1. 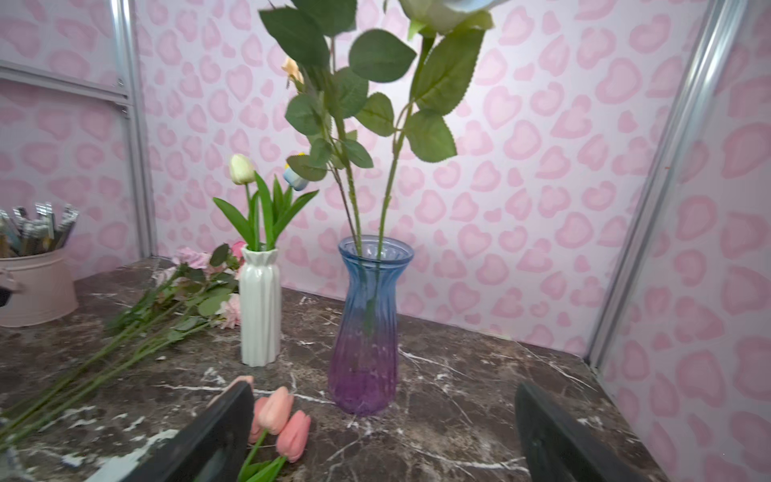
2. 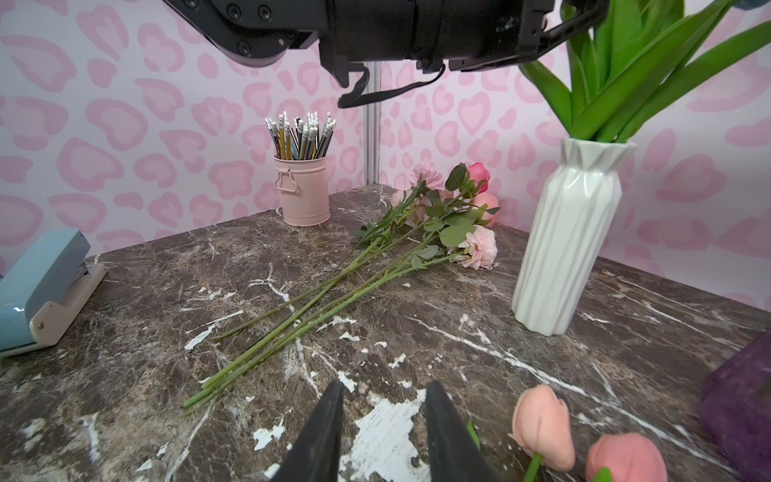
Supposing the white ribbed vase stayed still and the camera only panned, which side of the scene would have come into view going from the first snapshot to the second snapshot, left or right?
left

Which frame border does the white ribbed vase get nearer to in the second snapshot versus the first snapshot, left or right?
right

